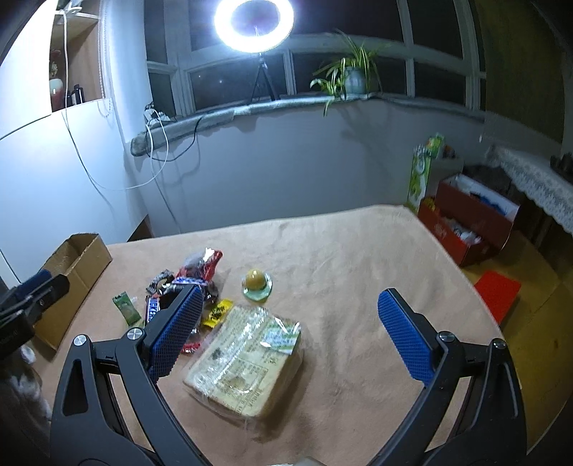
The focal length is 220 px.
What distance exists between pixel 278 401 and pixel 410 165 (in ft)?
2.87

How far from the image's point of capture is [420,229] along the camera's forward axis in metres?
0.32

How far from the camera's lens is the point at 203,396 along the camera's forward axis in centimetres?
13.2

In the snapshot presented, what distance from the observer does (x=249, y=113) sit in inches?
24.91

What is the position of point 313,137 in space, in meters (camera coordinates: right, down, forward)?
(0.082, -0.295, 0.692)

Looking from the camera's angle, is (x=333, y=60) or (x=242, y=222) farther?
(x=333, y=60)

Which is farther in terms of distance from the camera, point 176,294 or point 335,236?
point 335,236

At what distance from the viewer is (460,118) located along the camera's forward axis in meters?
0.63

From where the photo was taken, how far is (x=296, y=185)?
30.73 inches

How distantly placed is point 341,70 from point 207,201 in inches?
25.90

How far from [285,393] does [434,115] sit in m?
0.94

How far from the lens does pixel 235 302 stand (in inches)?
10.26

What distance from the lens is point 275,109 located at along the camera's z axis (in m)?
0.64

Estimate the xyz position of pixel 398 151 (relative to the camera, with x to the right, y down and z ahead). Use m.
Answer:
(0.412, -0.284, 0.722)

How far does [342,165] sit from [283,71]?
895 millimetres

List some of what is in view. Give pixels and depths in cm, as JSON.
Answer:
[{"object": "table", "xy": [358, 257], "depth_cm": 30.0}]

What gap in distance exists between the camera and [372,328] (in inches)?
8.17

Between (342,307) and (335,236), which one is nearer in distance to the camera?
(342,307)
